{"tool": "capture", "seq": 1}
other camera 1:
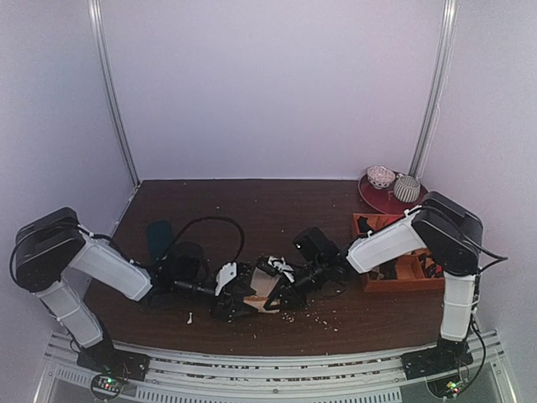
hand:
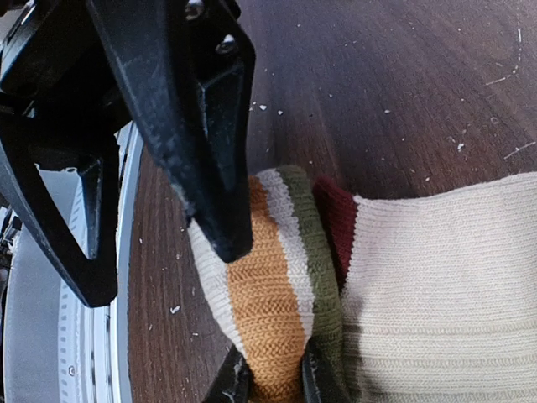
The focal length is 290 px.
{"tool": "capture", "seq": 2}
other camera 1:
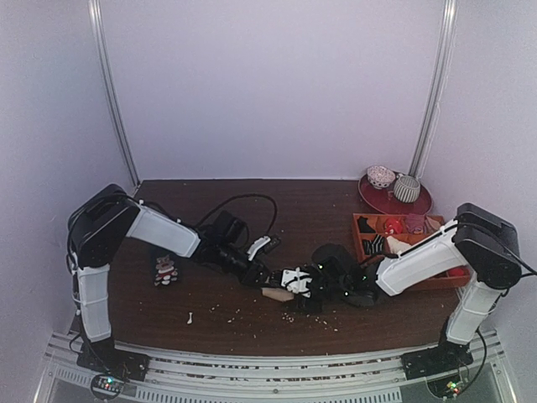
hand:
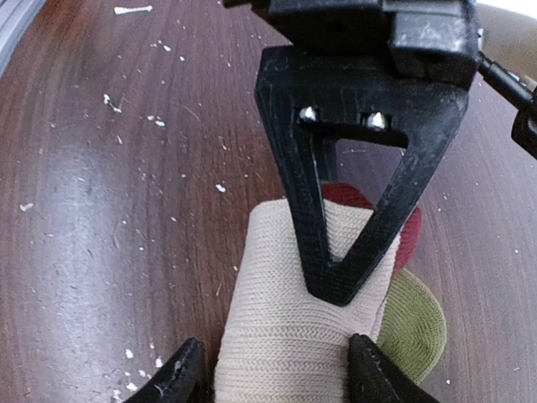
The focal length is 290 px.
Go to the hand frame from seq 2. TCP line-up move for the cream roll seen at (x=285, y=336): right 0.3cm and up 1.4cm
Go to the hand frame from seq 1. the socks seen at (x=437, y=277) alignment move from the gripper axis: right 5.5cm and up 2.9cm
